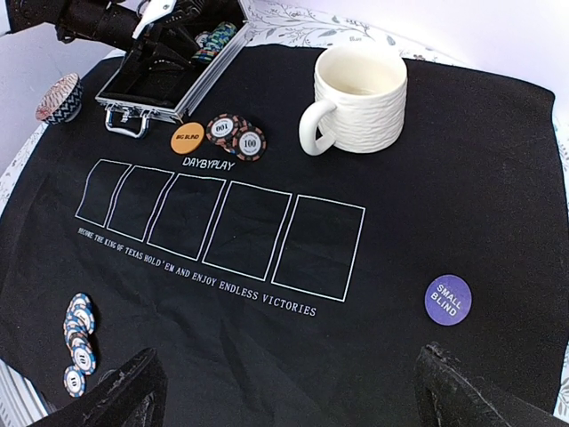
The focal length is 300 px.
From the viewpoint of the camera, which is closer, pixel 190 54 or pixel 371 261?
pixel 371 261

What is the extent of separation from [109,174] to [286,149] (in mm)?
255

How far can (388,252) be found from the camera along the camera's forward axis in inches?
10.75

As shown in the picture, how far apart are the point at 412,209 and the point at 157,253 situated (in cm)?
27.5

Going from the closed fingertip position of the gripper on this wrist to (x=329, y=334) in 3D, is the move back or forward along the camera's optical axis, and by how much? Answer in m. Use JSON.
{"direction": "forward", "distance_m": 0.160}

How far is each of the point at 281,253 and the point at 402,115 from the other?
192 millimetres

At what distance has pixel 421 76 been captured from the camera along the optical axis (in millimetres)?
352

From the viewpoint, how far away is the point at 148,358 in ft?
0.29

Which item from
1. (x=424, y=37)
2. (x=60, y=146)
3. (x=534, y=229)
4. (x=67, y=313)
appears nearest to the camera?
(x=534, y=229)

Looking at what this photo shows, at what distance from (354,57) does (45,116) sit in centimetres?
52.2

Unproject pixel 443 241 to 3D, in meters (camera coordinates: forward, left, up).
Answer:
(0.266, -0.152, -0.029)

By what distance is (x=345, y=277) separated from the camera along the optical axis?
0.890 ft

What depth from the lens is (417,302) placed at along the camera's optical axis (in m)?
0.25

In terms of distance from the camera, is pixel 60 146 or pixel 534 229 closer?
pixel 534 229

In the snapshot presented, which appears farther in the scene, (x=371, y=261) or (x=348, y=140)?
(x=348, y=140)

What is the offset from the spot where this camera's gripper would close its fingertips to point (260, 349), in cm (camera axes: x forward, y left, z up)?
(16.4, 2.4, -7.3)

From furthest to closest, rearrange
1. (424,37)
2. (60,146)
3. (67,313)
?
(60,146), (424,37), (67,313)

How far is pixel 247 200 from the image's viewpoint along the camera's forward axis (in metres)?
0.32

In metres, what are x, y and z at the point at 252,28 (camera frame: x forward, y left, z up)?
(0.466, 0.060, 0.324)

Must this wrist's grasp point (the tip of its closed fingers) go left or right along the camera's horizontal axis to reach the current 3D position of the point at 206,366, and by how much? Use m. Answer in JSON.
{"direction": "left", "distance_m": 0.077}

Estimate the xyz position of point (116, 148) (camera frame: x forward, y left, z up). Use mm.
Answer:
(400, 255, 95)

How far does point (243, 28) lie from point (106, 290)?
1.393 feet

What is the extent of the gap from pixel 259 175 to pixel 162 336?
0.20 metres

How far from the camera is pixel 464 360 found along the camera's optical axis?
0.22 m

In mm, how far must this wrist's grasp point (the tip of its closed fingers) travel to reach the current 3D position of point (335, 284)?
183

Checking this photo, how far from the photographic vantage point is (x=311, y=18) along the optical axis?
45.0cm

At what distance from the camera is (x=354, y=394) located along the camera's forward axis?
22.7 cm
